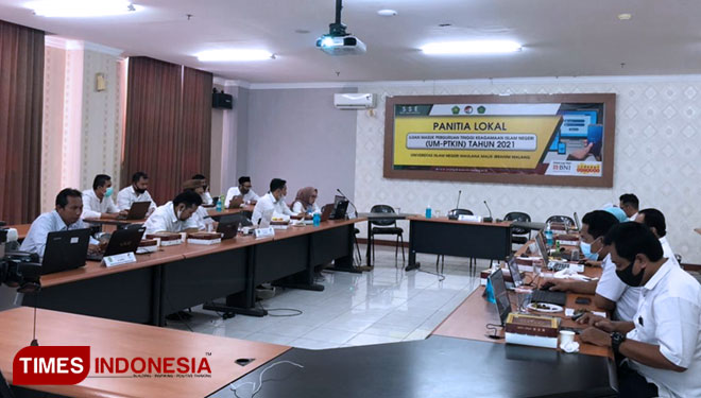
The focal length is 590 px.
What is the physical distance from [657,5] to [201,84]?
21.8 feet

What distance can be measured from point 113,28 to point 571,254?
519cm

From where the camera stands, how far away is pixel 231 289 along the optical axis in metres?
5.10

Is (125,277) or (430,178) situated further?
(430,178)

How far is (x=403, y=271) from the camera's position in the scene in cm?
771

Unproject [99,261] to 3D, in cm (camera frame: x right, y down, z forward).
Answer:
(-160, 40, 378)

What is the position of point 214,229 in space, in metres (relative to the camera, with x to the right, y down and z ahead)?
(-1.27, 0.29, 5.51)

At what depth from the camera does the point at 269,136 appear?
10.4m

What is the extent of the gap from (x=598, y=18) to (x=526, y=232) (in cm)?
346

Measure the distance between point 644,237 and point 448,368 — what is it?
3.23 ft

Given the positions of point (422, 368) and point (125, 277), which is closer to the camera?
point (422, 368)

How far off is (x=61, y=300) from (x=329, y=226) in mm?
3567

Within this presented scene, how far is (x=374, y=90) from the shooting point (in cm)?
970

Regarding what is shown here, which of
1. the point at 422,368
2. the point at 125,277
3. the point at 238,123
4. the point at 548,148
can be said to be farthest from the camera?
the point at 238,123

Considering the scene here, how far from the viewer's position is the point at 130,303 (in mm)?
3896

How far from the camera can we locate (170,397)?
1.69 metres

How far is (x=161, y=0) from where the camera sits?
520 centimetres

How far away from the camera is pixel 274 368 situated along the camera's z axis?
6.44 ft

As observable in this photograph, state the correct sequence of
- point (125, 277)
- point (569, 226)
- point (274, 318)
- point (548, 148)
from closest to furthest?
point (125, 277) < point (274, 318) < point (569, 226) < point (548, 148)

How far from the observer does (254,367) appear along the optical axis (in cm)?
196

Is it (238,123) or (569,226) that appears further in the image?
(238,123)

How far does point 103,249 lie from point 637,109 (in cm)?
722

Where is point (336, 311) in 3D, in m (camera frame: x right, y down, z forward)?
(-0.13, 1.04, 5.48)
